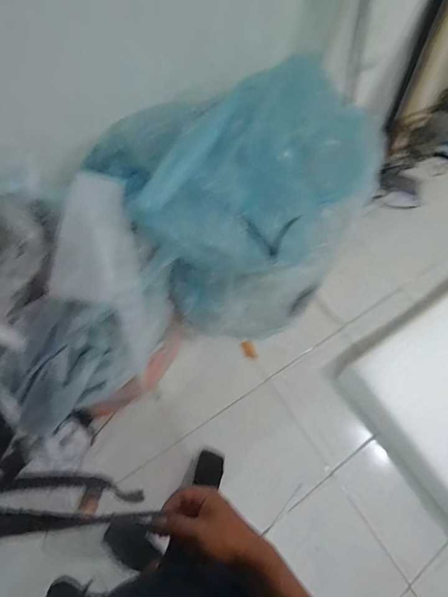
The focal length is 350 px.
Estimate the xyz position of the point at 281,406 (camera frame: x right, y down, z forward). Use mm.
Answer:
(222, 416, 1339)

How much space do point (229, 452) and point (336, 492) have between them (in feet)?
1.28

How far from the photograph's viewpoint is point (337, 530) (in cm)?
115.1

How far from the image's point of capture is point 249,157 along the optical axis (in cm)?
83.2

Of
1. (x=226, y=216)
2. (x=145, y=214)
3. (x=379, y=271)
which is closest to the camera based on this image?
(x=145, y=214)

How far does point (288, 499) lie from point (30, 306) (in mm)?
1047

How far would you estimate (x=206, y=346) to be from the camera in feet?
4.39

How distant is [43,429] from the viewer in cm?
85.2

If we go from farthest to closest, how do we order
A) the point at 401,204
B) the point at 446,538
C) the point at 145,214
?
the point at 401,204
the point at 446,538
the point at 145,214

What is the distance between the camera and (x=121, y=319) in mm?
885

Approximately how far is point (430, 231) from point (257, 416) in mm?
1273

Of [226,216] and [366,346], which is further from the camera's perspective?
[366,346]

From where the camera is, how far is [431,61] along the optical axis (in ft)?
4.45

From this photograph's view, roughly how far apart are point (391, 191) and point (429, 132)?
1.149 ft

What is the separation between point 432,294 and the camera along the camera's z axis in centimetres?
158.1

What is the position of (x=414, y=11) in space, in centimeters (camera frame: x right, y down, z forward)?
(60.1, -90.5, 109.6)

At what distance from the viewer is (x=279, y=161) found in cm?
84.6

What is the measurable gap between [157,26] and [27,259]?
56.3 cm

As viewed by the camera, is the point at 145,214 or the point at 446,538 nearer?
the point at 145,214

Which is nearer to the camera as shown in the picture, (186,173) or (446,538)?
(186,173)

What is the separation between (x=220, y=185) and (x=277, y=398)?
2.849ft

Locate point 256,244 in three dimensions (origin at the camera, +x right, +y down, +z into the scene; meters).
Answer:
(0.083, -0.138, 0.879)

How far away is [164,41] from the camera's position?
0.75 meters
